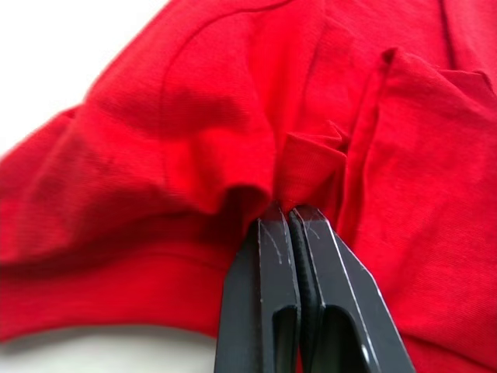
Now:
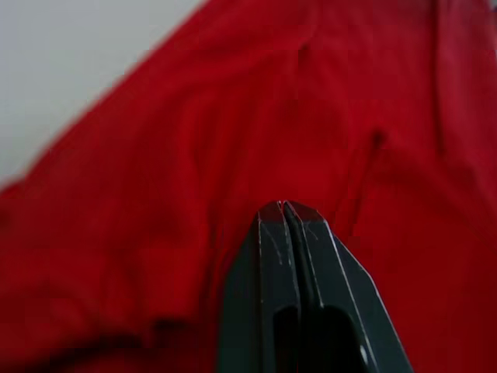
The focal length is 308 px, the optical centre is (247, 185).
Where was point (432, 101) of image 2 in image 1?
[439, 18]
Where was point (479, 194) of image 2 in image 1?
[490, 88]
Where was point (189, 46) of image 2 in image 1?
out of view
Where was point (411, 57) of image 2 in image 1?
out of view
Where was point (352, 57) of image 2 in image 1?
out of view
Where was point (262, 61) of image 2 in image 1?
out of view
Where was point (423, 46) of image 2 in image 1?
out of view
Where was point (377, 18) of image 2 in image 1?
out of view
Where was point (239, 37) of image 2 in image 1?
out of view
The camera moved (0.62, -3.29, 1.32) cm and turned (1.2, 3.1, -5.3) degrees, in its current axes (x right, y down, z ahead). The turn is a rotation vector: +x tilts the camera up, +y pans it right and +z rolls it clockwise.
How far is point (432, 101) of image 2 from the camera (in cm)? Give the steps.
Same point in image 1: (439, 18)
Lens distortion: small
With the camera's turn undone = (439, 18) rotated by (-1.2, -3.1, 5.3) degrees = (428, 48)
Parallax in y = 48 - 101 = -53 px
Pixels from centre = 48 - 185 = -137 px
Depth = (focal length × move down - pixels from centre × move ahead) / parallax = (308 × (-3.29) - (-137) × 1.32) / (-53) = (-1013.32 - (-180.84)) / (-53) = -832.48 / (-53) = 15.7 cm
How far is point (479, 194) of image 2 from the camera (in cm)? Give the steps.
Same point in image 1: (490, 88)
Lens distortion: small
With the camera's turn undone = (490, 88) rotated by (-1.2, -3.1, 5.3) degrees = (470, 120)
Parallax in y = 120 - 194 = -74 px
Pixels from centre = 120 - 185 = -65 px
Depth = (focal length × move down - pixels from centre × move ahead) / parallax = (308 × (-3.29) - (-65) × 1.32) / (-74) = (-1013.32 - (-85.8)) / (-74) = -927.52 / (-74) = 12.5 cm
